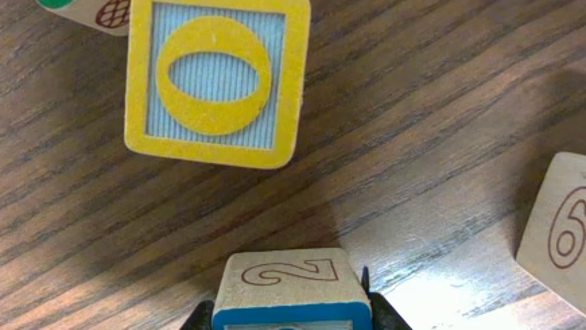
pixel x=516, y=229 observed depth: 11 centimetres
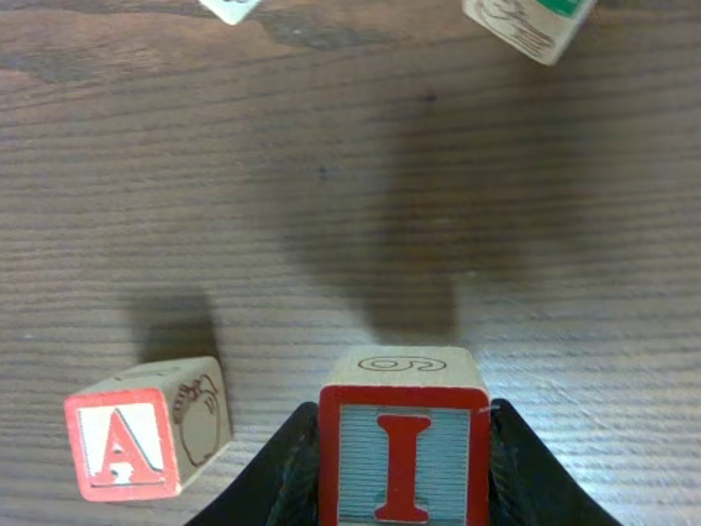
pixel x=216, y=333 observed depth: 16 centimetres
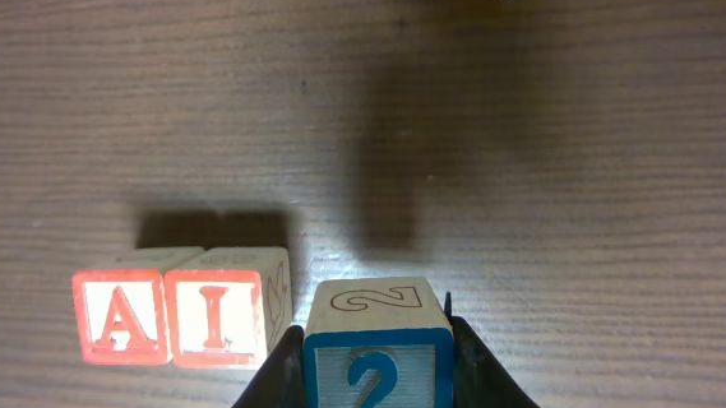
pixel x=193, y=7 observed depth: 14 centimetres
